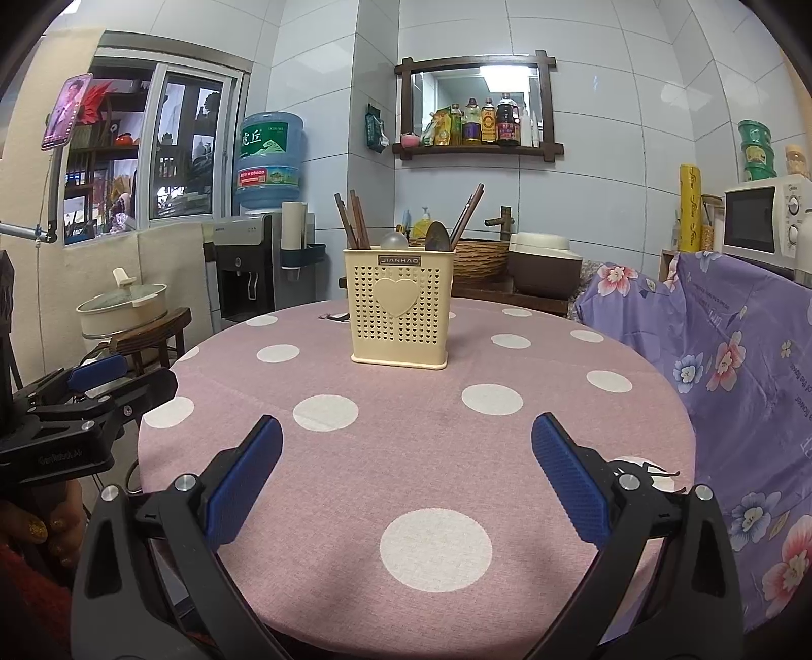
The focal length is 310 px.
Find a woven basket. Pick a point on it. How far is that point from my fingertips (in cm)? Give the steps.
Where the fingertips would meet: pixel (409, 413), depth ≈ 12.9 cm
Woven basket: pixel (480, 257), depth ≈ 97.6 cm
Ahead = object depth - fingertip depth = 97.6 - 12.9 = 84.7 cm
Right of the fingertips ≈ 23.9 cm
Down from the fingertips ≈ -26.4 cm
Distance = √(ahead² + right² + down²) = √(84.7² + 23.9² + (-26.4)²) = 91.9 cm
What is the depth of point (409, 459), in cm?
24.7
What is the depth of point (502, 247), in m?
0.993
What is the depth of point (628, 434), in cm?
25.4
